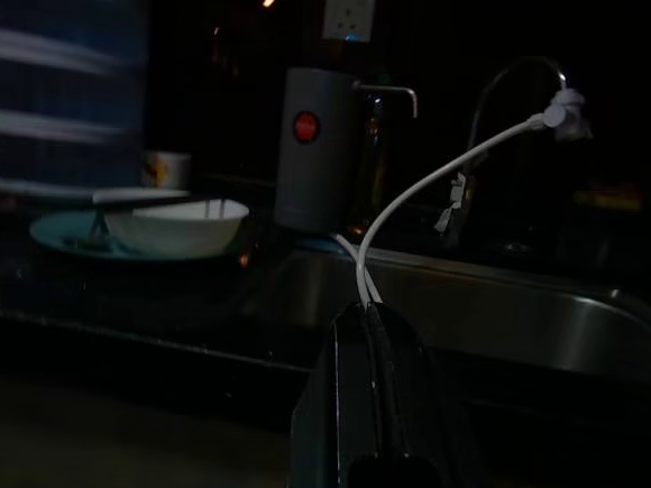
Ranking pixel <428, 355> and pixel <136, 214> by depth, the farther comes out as pixel <136, 214>.
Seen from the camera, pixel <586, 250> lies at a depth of 73 cm.
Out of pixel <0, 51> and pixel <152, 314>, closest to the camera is pixel <152, 314>.
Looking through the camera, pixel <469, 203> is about 71 cm away.
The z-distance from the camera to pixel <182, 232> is 42 cm.
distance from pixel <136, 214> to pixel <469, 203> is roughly 50 cm
